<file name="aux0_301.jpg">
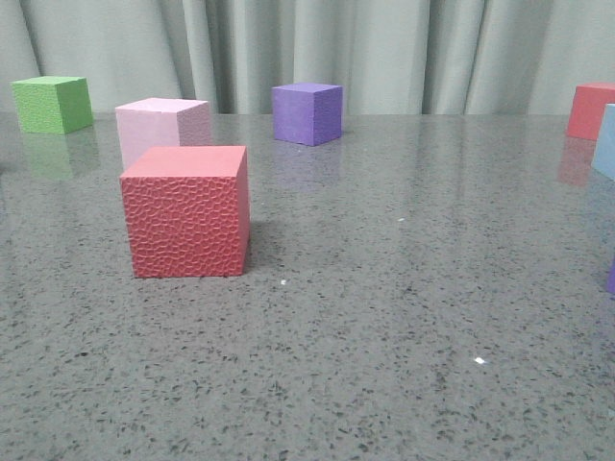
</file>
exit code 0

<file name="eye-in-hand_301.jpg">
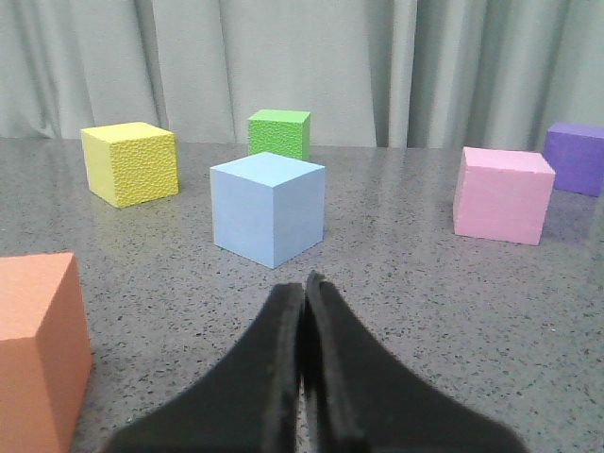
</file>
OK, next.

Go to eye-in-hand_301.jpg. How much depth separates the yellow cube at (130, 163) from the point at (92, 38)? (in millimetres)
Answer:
176 mm
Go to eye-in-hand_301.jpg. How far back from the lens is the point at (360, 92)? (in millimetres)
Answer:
623 mm
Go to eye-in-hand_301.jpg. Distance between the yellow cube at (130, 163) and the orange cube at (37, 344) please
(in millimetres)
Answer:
271 mm
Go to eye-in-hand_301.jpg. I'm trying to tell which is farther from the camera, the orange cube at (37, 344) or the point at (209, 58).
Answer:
the point at (209, 58)
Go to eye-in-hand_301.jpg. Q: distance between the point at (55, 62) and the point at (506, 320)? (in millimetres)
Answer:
603 mm
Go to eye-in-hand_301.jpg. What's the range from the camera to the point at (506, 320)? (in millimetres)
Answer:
271 mm
